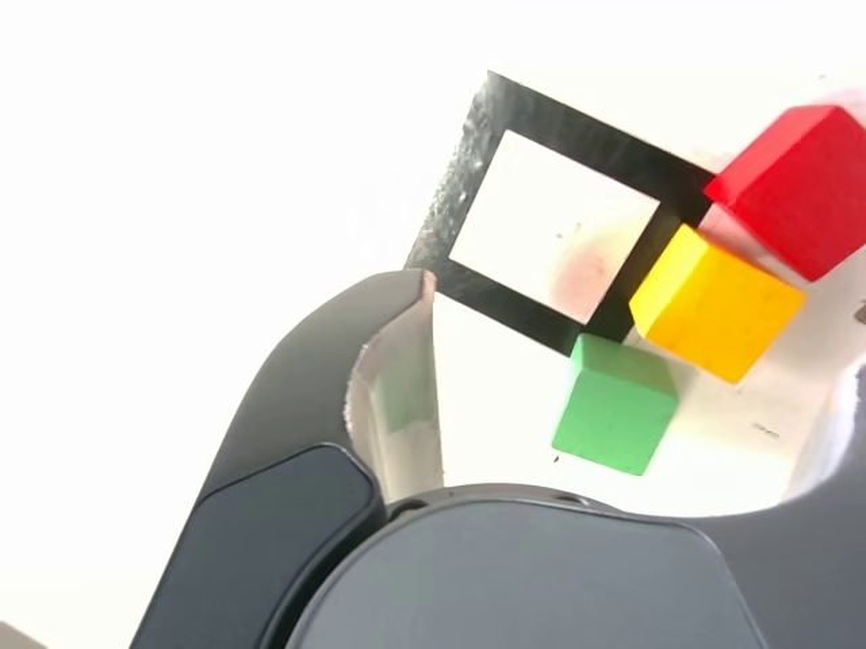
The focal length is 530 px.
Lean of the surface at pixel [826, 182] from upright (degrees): 90
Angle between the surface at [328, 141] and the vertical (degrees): 90
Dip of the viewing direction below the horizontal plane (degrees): 65
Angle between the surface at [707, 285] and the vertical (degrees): 88
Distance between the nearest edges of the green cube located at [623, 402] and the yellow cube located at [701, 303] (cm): 1.4
